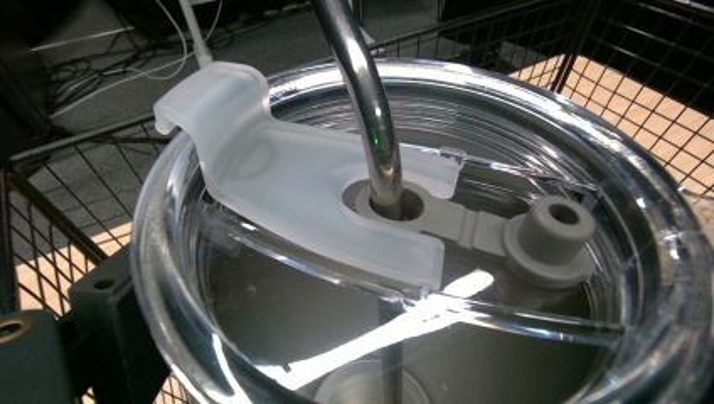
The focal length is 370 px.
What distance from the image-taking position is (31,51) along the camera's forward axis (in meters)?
1.688

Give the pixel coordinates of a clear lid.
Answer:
(538, 337)

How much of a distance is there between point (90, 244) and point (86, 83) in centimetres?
203.6

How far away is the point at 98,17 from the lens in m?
1.878

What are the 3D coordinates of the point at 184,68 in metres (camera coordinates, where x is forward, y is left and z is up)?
(1.819, 0.865, 0.672)

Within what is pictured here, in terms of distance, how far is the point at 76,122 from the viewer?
5.109 feet

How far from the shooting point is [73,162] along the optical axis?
1.404 m

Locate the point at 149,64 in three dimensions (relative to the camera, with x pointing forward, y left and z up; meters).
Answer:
(1.852, 1.063, 0.703)

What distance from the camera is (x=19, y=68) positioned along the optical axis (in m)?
1.446

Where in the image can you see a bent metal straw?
(364, 100)

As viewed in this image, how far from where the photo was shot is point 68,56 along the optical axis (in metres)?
1.846

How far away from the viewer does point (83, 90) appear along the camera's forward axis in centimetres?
170.7

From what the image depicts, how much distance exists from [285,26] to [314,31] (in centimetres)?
19.3

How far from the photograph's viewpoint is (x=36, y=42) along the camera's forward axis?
5.757 feet

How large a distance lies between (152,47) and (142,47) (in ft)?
0.186

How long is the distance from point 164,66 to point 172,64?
1.59 inches
